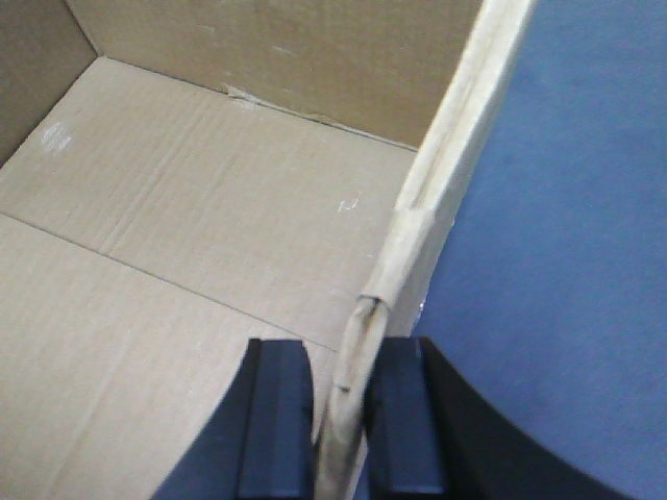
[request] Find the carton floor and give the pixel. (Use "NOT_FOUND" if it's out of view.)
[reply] 189,208
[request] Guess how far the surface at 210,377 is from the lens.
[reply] about 28.2cm
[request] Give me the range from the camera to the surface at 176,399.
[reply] about 27.9cm
